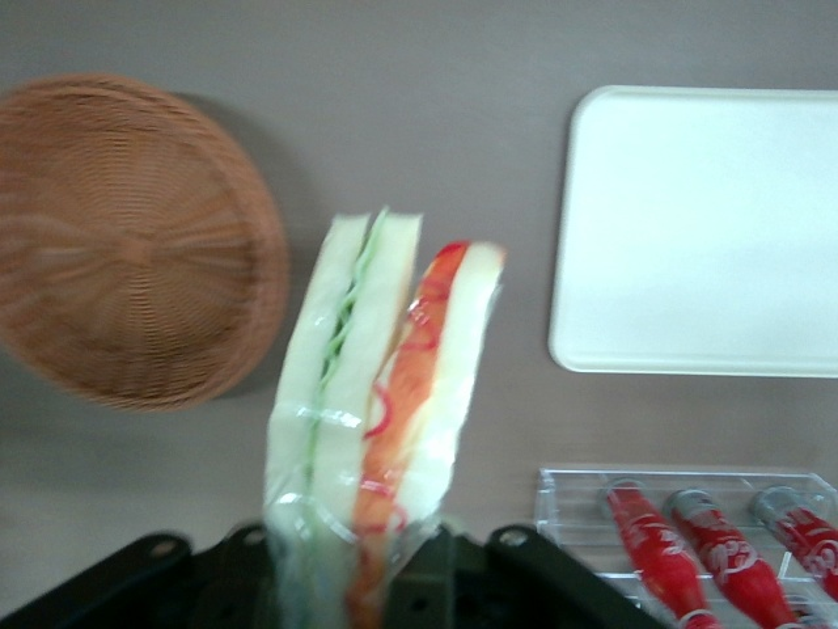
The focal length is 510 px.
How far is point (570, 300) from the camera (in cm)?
49.9
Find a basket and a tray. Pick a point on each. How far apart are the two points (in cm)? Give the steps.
Basket: at (125, 241), depth ≈ 48.0 cm
Tray: at (701, 236), depth ≈ 47.9 cm
Offset across the image ≈ 54.7 cm
Depth offset = 48.0 - 47.9 = 0.1 cm
Straight-line distance = √(offset across the image² + depth offset²) = √(54.7² + 0.1²) = 54.7 cm
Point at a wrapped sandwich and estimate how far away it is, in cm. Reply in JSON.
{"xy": [381, 419], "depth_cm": 11.4}
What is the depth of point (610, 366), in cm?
51.8
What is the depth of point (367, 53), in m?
0.44
